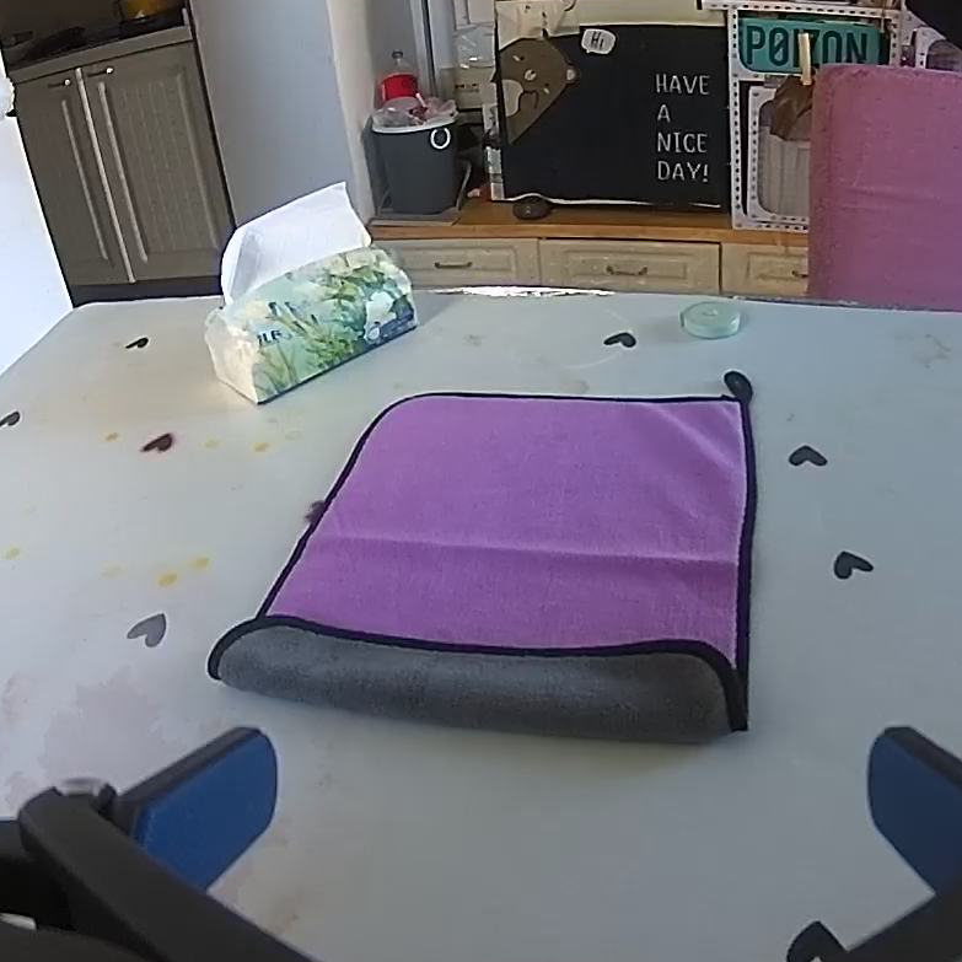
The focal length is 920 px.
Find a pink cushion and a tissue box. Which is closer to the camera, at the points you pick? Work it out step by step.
Pink cushion: pixel (960, 191), depth ≈ 179.6 cm
Tissue box: pixel (338, 307), depth ≈ 75.9 cm
Depths: 75.9 < 179.6
Closer to the camera: tissue box
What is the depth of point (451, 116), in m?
2.337
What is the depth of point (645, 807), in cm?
42.5
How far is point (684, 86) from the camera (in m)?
2.082
